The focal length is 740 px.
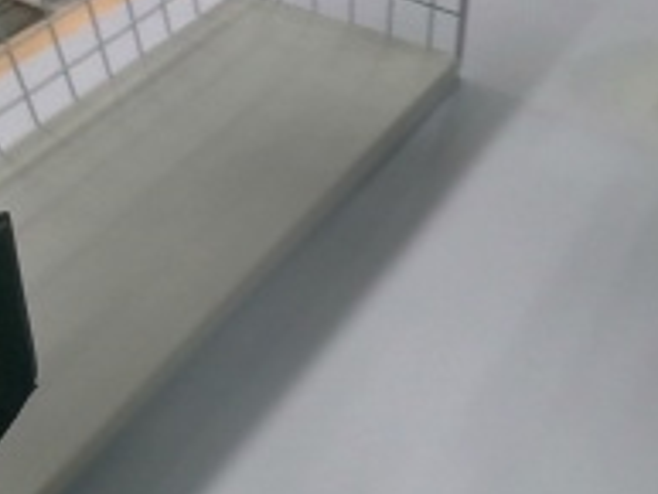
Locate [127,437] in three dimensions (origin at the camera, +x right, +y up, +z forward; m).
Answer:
(-0.073, -0.069, 0.263)

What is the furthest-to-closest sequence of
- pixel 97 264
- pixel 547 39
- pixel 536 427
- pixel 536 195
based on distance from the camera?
pixel 547 39
pixel 536 195
pixel 97 264
pixel 536 427

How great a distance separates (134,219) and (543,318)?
0.177 metres

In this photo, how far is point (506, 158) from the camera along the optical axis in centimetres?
36.5

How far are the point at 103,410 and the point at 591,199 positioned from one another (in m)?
0.232

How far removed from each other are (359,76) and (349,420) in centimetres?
19.6

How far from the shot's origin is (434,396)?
273 mm

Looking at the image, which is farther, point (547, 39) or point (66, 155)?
point (547, 39)

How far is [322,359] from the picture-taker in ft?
0.939

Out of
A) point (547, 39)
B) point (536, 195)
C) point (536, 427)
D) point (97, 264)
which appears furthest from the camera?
point (547, 39)

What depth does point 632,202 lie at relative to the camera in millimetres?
341

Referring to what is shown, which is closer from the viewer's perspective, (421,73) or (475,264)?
(475,264)

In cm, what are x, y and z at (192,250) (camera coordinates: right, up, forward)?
(-5.7, -0.2, 30.8)

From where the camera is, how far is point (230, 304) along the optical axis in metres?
0.292

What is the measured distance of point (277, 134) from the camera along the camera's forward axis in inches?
14.18

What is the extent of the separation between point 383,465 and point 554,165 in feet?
0.593

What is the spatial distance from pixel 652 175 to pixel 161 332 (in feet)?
0.783

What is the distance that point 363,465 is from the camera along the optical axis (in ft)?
0.836

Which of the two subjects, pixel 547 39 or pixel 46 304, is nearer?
pixel 46 304

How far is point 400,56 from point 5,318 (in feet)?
1.125

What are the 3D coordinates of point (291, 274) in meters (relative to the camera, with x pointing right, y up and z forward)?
(-0.016, -0.012, 0.317)

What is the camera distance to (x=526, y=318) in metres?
0.298

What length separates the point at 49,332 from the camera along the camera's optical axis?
28.0 centimetres
